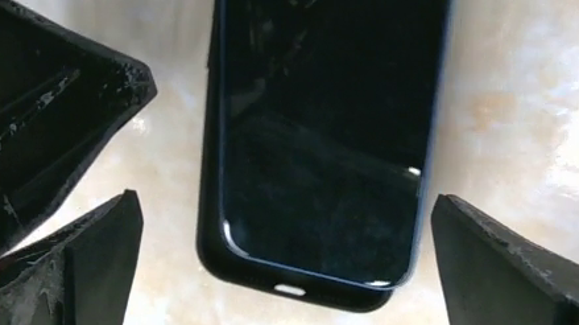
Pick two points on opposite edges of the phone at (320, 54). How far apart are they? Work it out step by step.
Real size ≈ 7.8 cm
Opposite edges: (211, 46), (442, 65)
Apparent size = √((442 - 211)² + (65 - 46)²) = 232 px
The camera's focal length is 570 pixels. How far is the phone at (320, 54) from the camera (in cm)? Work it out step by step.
Distance from the camera = focal length · real size / apparent size = 570 · 7.8 / 232 = 19.2 cm
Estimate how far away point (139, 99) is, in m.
0.191
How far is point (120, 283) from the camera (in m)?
0.128
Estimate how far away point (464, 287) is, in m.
0.121
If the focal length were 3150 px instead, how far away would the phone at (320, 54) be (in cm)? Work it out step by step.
Distance from the camera = focal length · real size / apparent size = 3150 · 7.8 / 232 = 105.9 cm
